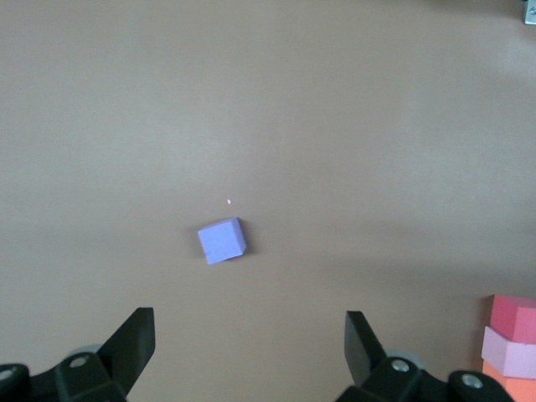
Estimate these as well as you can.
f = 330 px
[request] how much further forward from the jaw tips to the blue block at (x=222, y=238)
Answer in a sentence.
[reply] The gripper's remaining advance to be level with the blue block at (x=222, y=238) is 37.6 centimetres.
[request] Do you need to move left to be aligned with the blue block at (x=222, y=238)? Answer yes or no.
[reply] Yes
